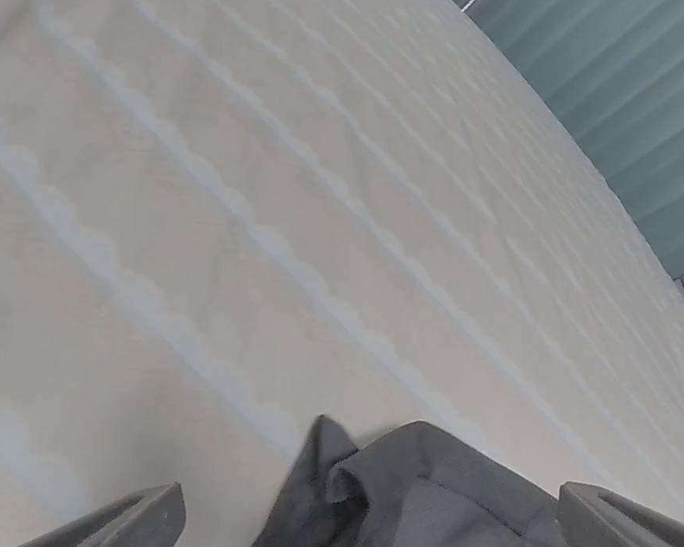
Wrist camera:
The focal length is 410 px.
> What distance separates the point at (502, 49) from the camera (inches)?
48.0 in
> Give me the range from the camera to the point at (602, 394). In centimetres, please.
38.5 cm
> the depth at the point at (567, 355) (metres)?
0.371 m
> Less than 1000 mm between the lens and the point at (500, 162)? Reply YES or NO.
YES
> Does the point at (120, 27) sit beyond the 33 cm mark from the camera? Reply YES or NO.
NO
